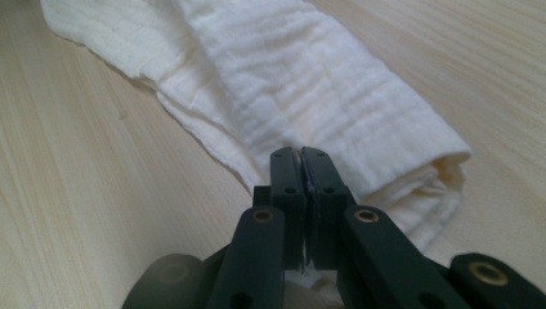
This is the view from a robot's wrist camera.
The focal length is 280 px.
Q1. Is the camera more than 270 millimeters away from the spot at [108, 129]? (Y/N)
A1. N

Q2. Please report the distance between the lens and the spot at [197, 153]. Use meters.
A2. The camera sees the spot at [197, 153] at a depth of 0.123 meters.

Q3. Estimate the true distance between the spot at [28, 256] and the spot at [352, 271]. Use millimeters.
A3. The spot at [352, 271] lies at a distance from the spot at [28, 256] of about 142 millimeters.

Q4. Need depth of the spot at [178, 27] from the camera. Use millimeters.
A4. From the viewpoint of this photo, the spot at [178, 27] is 166 millimeters away.

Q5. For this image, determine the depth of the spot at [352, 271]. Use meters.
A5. The spot at [352, 271] sits 0.067 meters from the camera.

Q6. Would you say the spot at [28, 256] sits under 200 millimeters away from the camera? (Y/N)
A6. Y

